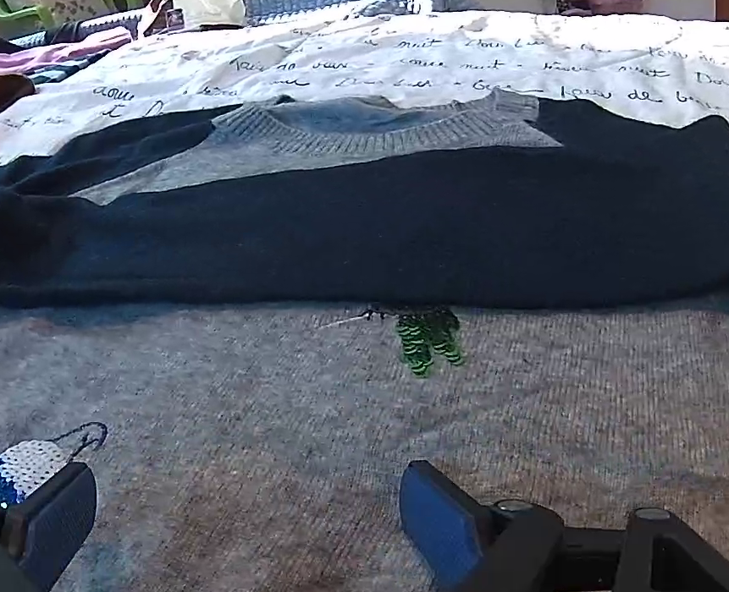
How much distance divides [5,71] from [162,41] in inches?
14.79

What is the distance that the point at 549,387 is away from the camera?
0.18 metres

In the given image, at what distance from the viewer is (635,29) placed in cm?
55.9

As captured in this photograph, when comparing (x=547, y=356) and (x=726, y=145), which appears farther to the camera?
(x=726, y=145)

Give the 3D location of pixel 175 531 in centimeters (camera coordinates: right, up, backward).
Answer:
(-4.9, -6.3, -15.5)

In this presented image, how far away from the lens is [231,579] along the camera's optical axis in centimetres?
14.2

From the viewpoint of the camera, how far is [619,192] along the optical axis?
0.26 m

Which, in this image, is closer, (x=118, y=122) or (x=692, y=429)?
(x=692, y=429)

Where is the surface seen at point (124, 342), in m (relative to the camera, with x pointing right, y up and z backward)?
(-0.091, -0.018, -0.229)

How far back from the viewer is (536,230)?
0.777 ft

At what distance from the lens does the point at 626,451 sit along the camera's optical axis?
16.1 cm

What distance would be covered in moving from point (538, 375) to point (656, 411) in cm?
3.9

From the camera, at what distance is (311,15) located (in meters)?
1.00

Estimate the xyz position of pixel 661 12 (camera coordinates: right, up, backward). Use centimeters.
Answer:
(118.8, 108.1, -208.8)

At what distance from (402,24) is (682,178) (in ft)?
1.50

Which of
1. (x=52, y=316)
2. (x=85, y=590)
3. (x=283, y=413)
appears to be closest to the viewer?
(x=85, y=590)

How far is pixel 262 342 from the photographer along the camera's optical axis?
0.22 meters

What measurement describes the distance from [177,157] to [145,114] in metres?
0.11

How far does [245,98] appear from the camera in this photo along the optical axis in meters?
0.47

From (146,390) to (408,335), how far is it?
0.297 feet

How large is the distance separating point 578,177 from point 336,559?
20.4 cm

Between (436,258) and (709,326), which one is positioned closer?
(709,326)

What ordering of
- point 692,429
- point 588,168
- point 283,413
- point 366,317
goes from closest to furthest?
point 692,429 → point 283,413 → point 366,317 → point 588,168
